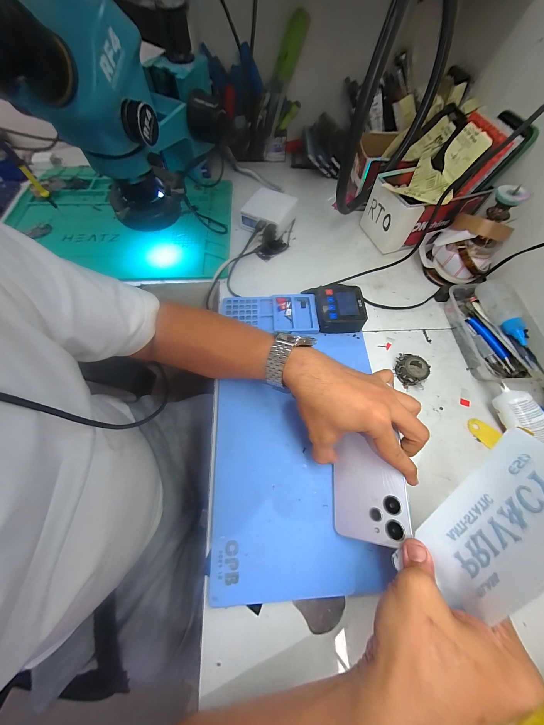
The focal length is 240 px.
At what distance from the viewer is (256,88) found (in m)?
0.550

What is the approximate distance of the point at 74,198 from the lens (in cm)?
52.7

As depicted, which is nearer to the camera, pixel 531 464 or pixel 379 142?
pixel 531 464

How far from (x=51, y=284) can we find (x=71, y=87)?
170mm

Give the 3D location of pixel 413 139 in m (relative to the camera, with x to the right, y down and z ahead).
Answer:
(0.272, -0.428, 0.455)

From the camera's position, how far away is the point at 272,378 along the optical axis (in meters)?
0.268

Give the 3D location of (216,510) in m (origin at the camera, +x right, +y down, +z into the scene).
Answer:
(-0.063, 0.167, 0.267)

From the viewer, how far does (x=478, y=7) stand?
38.1cm

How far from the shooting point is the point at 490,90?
416 millimetres

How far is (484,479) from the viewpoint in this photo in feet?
0.622

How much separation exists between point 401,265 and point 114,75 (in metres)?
0.461

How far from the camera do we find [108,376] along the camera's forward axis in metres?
0.440

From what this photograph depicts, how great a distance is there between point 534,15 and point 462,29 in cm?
10.7

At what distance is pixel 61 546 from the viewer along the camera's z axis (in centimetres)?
23.2

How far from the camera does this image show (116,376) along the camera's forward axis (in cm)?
44.6

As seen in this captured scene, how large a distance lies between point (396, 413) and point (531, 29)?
61.4 centimetres

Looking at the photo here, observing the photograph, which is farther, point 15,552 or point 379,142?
point 379,142

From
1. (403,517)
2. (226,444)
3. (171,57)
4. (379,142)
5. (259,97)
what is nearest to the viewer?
(403,517)

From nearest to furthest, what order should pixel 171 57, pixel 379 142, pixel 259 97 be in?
pixel 171 57, pixel 379 142, pixel 259 97

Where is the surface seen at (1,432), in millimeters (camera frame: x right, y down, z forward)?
(-190, 49, 167)

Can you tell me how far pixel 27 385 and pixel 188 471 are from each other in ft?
1.049

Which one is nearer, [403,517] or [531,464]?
[531,464]

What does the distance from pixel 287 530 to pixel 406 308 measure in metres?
0.380
